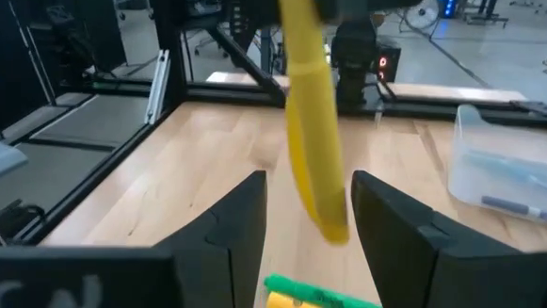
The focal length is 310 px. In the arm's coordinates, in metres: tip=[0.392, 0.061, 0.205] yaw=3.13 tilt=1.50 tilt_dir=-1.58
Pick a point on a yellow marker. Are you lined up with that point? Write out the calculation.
Yellow marker: pixel (312, 110)
Where the gripper would land, going straight down: (305, 191)
Gap right in the image ~ -0.002 m
Gap up in the image ~ -0.009 m, after correcting for the viewing angle (in raw pixels, the point is above the landing spot)
Image right, in the arm's axes = (cos(yaw), sin(yaw)) = (cos(3.13), sin(3.13)) = (-1.000, 0.012)
Image up, in the arm's axes = (-sin(yaw), cos(yaw)) = (-0.012, -1.000)
Move = gap right * image right + gap up * image up = -0.002 * (-1.000, 0.012) + (-0.009) * (-0.012, -1.000) = (0.002, 0.009) m
New position = tip + move = (0.392, 0.061) + (0.002, 0.009) = (0.394, 0.070) m
Distance to move = sqrt(0.002**2 + 0.009**2) = 0.009 m
Lined up (within 0.02 m)? 0.009 < 0.02, so yes
